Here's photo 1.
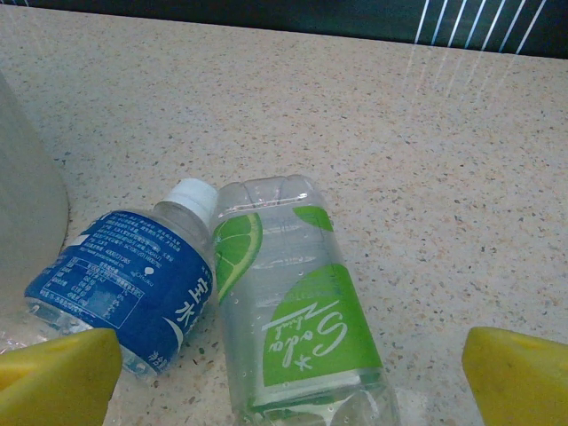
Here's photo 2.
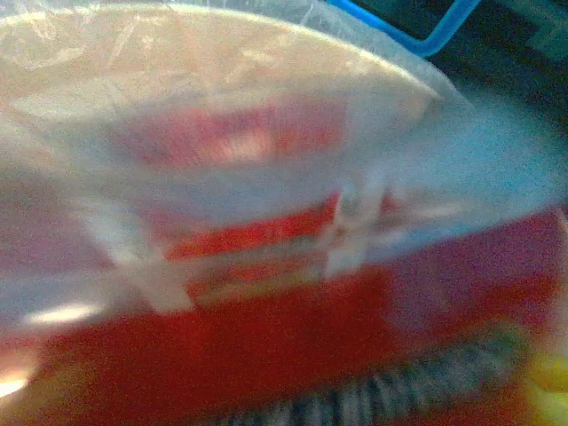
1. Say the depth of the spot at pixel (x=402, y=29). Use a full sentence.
The camera is separated from the spot at pixel (x=402, y=29) by 13.2 inches.
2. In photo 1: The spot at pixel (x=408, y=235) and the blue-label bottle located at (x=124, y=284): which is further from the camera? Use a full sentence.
As for the spot at pixel (x=408, y=235) and the blue-label bottle located at (x=124, y=284), the farther away is the spot at pixel (x=408, y=235).
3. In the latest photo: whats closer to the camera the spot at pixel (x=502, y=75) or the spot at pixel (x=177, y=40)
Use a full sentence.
Looking at the spot at pixel (x=502, y=75) and the spot at pixel (x=177, y=40), the camera sits closer to the spot at pixel (x=177, y=40).
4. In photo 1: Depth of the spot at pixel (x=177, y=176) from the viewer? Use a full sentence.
The image puts the spot at pixel (x=177, y=176) at a depth of 9.8 inches.
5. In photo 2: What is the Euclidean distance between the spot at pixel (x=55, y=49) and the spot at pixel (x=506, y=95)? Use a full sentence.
The straight-line distance between the spot at pixel (x=55, y=49) and the spot at pixel (x=506, y=95) is 15.0 inches.
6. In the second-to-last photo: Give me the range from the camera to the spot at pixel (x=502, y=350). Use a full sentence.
The distance between the lens and the spot at pixel (x=502, y=350) is 3.1 inches.
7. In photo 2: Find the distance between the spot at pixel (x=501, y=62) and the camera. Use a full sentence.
Looking through the camera, the spot at pixel (x=501, y=62) is about 12.5 inches away.
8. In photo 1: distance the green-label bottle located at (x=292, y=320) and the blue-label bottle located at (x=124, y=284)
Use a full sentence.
Measured in 3D, the distance from the green-label bottle located at (x=292, y=320) to the blue-label bottle located at (x=124, y=284) is 2.5 inches.
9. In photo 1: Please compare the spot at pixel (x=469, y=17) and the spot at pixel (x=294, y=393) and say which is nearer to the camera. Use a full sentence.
Between the spot at pixel (x=469, y=17) and the spot at pixel (x=294, y=393), the lens is nearest to the spot at pixel (x=294, y=393).
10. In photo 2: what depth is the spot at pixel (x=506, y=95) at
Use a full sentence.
In camera coordinates, the spot at pixel (x=506, y=95) has a depth of 13.4 inches.
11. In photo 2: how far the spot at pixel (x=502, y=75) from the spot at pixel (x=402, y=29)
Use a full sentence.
The distance separating the spot at pixel (x=502, y=75) and the spot at pixel (x=402, y=29) is roughly 4.1 inches.
